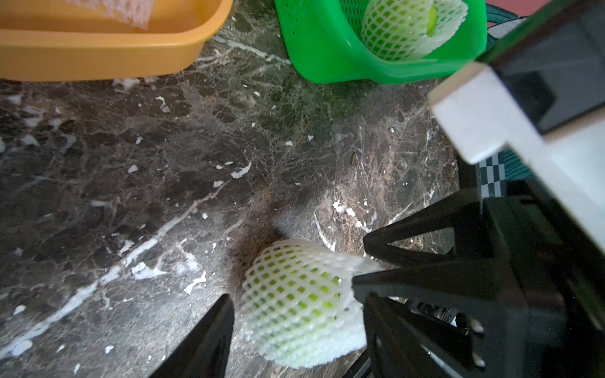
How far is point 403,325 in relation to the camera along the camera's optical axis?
0.073m

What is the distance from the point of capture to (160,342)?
15.7 cm

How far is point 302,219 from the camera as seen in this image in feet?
0.738

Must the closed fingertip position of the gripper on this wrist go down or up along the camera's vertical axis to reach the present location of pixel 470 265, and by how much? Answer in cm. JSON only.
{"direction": "up", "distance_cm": 1.7}

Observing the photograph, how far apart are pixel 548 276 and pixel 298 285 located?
0.394 feet

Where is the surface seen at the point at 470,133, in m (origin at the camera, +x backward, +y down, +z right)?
(-0.078, -0.017, 0.064)

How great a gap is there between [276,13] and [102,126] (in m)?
0.185

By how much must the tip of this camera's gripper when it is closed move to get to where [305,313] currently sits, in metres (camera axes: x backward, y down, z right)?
(-0.044, 0.030, 0.006)

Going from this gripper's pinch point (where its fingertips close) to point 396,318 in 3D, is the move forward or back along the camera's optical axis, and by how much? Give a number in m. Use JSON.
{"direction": "back", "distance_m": 0.020}

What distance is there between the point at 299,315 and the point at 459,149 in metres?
0.126

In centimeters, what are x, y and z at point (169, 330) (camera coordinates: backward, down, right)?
(-16.0, 10.4, -9.7)

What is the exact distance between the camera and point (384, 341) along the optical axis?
0.075 m

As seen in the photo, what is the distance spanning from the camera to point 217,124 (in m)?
0.184

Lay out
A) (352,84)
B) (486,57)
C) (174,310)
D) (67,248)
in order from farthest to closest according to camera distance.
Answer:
(352,84), (174,310), (67,248), (486,57)

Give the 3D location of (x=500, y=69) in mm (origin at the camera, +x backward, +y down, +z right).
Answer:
(-67, -34, 65)

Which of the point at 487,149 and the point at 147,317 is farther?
the point at 147,317

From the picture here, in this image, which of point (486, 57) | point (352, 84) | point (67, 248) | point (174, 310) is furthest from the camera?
point (352, 84)

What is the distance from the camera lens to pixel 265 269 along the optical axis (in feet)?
0.552

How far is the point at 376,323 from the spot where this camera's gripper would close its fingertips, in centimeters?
3.4

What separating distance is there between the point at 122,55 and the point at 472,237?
0.731 ft

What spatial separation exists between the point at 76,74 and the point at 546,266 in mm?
245

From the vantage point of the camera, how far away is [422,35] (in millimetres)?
211

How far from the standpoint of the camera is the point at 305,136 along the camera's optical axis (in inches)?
9.10

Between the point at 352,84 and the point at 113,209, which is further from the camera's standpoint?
the point at 352,84

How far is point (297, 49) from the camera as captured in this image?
19.5 centimetres

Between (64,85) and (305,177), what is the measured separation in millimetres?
192

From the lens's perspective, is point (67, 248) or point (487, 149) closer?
point (487, 149)
